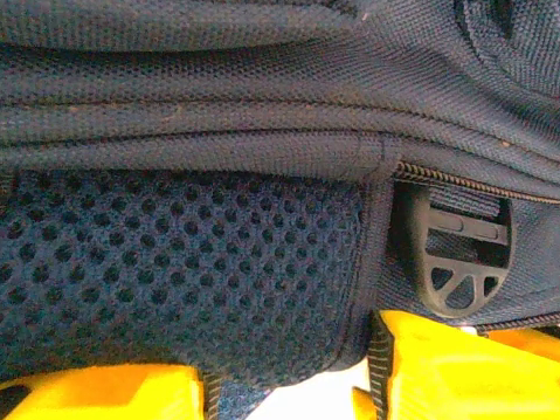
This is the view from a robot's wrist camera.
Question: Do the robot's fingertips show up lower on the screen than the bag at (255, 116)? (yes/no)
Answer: Yes.

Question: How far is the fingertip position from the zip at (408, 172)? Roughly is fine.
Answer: Approximately 4 cm.

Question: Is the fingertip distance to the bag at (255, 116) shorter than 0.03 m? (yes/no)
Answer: No.

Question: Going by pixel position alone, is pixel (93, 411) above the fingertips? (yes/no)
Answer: No.

